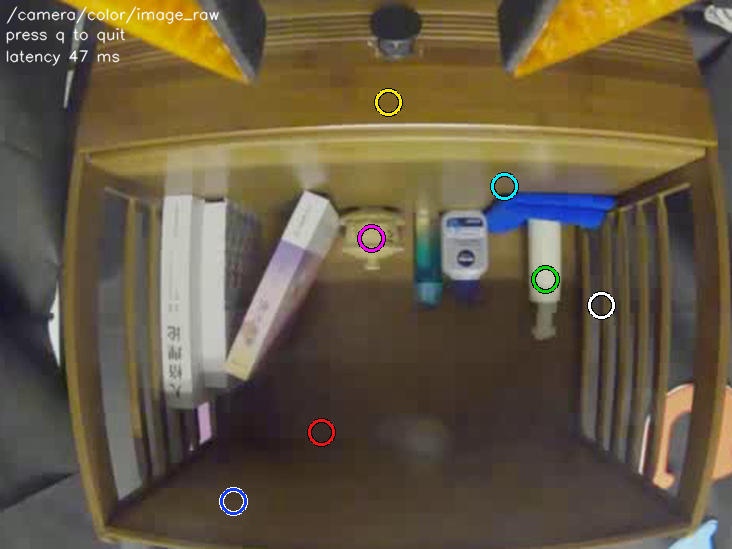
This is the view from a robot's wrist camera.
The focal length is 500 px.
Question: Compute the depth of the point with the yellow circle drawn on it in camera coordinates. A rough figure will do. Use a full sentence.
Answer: The scene depth at the point with the yellow circle drawn on it is 35 cm.

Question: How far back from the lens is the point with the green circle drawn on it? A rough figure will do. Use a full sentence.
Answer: By my estimate, the point with the green circle drawn on it is 64 cm from the camera.

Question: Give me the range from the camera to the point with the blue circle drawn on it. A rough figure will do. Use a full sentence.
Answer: The point with the blue circle drawn on it has a depth from the camera of 46 cm.

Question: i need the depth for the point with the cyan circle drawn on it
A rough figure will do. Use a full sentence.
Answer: The distance from the camera to the point with the cyan circle drawn on it is 52 cm.

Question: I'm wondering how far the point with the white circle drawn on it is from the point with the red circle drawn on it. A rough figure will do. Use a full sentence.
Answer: Measured point to point, the point with the red circle drawn on it and the point with the white circle drawn on it are 44 cm apart.

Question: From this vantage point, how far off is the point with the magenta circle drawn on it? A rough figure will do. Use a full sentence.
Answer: From the viewpoint of this photo, the point with the magenta circle drawn on it is 62 cm away.

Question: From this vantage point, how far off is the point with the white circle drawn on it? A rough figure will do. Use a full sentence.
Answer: Along the camera's viewing axis, the point with the white circle drawn on it is 60 cm out.

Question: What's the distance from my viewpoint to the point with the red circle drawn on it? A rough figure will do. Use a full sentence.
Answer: By my estimate, the point with the red circle drawn on it is 71 cm from the camera.

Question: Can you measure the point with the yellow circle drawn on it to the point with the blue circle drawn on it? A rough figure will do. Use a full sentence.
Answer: Straight-line distance, the point with the yellow circle drawn on it to the point with the blue circle drawn on it: 46 cm.

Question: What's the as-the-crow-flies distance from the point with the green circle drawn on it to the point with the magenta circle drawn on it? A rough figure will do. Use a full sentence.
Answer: From the point with the green circle drawn on it to the point with the magenta circle drawn on it it is 24 cm.

